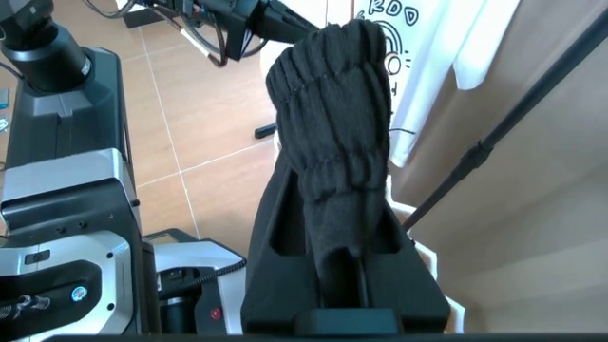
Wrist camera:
the spot at pixel [560, 143] depth (from camera) ... 22.5 inches
more remote of the spot at pixel [41, 290] and the spot at pixel [593, 183] ... The spot at pixel [593, 183]
the spot at pixel [467, 286] depth value ... 42.0 inches
the spot at pixel [493, 58] camera distance ... 24.3 inches
Euclidean the spot at pixel [142, 208]–the spot at pixel [21, 243] ... 37.7 inches
distance between the spot at pixel [493, 58] and the spot at pixel [560, 143] ... 8.3 inches
the spot at pixel [41, 290] / the spot at pixel [593, 183] distance ... 34.3 inches
estimated depth of the spot at pixel [142, 208] ... 50.6 inches
